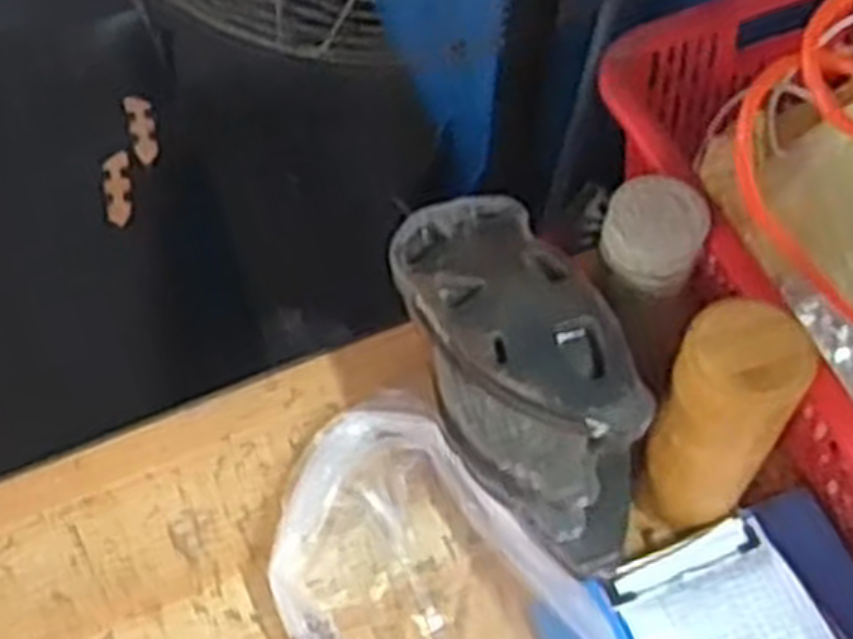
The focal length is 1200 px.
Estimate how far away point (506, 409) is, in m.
0.797
